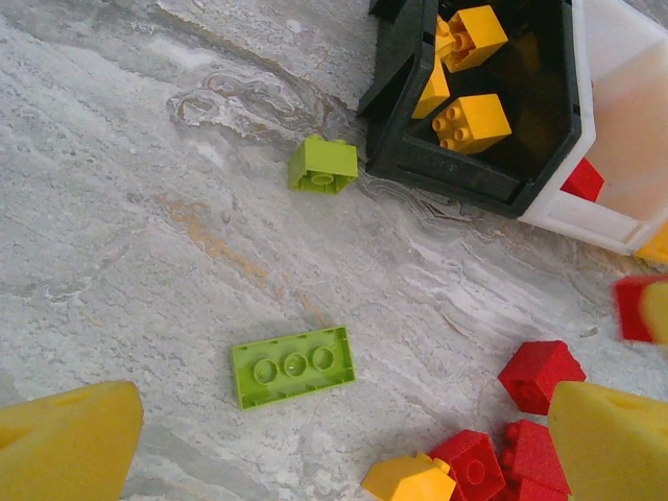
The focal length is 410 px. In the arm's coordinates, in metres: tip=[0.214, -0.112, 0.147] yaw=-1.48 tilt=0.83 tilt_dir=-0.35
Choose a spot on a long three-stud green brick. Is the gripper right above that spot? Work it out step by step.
Long three-stud green brick: pixel (293, 365)
Where the gripper would land: (236, 386)
Offset right in the picture ≈ 0.029 m
Offset up in the picture ≈ 0.010 m
Picture right, in the arm's axes = (cos(yaw), sin(yaw)) = (cos(-1.48), sin(-1.48)) = (0.091, -0.996)
Picture up, in the arm's axes = (-sin(yaw), cos(yaw)) = (0.996, 0.091)
Move = offset right × picture right + offset up × picture up = 0.029 × (0.091, -0.996) + 0.010 × (0.996, 0.091) = (0.013, -0.028) m
Target = tip + move = (0.214, -0.112) + (0.013, -0.028) = (0.227, -0.140) m
Length of the move = √(0.013² + (-0.028)²) = 0.031 m
Lined up (within 0.02 m)? 0.031 ≥ 0.02, so no
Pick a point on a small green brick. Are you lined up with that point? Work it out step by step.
Small green brick: pixel (325, 166)
Where the gripper would land: (236, 386)
Offset right in the picture ≈ 0.035 m
Offset up in the picture ≈ 0.116 m
Picture right, in the arm's axes = (cos(yaw), sin(yaw)) = (cos(-1.48), sin(-1.48)) = (0.091, -0.996)
Picture up, in the arm's axes = (-sin(yaw), cos(yaw)) = (0.996, 0.091)
Move = offset right × picture right + offset up × picture up = 0.035 × (0.091, -0.996) + 0.116 × (0.996, 0.091) = (0.119, -0.024) m
Target = tip + move = (0.214, -0.112) + (0.119, -0.024) = (0.333, -0.136) m
Length of the move = √(0.119² + (-0.024)²) = 0.121 m
Lined up (within 0.02 m)? 0.121 ≥ 0.02, so no
